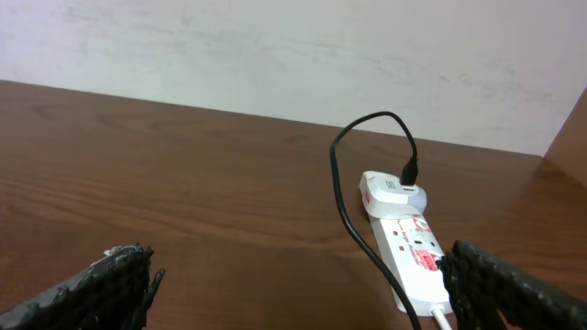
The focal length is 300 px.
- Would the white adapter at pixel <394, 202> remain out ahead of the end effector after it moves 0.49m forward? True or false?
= false
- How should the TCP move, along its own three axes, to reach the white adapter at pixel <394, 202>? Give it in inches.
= 4.6 right, then 4.2 down, then 8.5 forward
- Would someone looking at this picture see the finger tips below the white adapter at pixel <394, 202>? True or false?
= true
